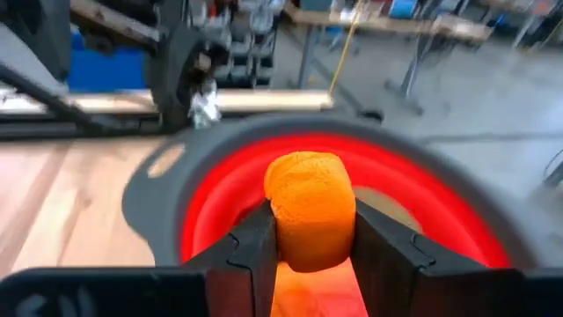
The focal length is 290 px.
Comparing point (82, 195) with the small orange fruit at (310, 218), the nearer to the camera is the small orange fruit at (310, 218).
From point (82, 195) to the small orange fruit at (310, 218) it is 0.43m.
Depth comparison of point (459, 126) and point (423, 97): the farther is point (423, 97).
The distance from the camera to point (333, 137) is 0.24m.
Measured from the camera, point (444, 96) is 3.23m away.
The picture puts point (496, 13) at a depth of 4.70m.
